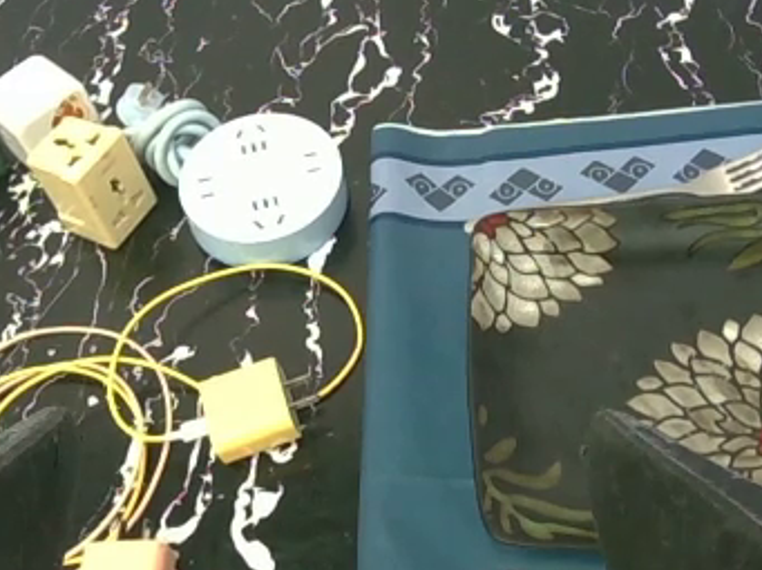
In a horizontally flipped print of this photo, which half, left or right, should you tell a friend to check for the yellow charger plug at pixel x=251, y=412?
Right
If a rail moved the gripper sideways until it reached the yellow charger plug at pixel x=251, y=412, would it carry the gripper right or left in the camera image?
Left
